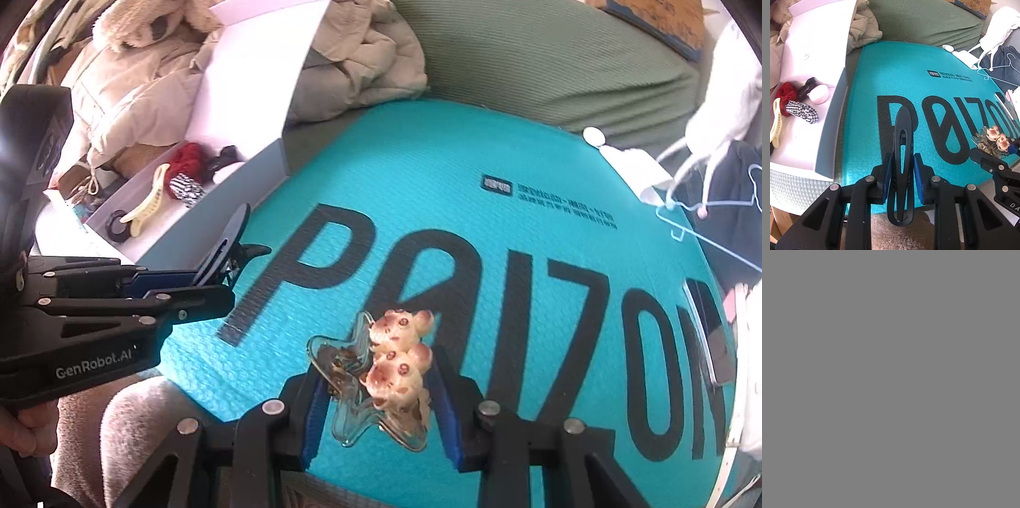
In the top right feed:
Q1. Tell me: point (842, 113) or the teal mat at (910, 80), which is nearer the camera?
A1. Pretty sure it's point (842, 113).

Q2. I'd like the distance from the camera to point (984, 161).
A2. Roughly 10.4 centimetres from the viewpoint.

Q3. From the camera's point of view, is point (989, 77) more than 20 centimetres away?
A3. yes

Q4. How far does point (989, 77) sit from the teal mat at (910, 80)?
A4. 48.7 centimetres or so.

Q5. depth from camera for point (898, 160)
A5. 11.2 centimetres from the camera.

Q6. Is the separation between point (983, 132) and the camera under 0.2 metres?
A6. yes

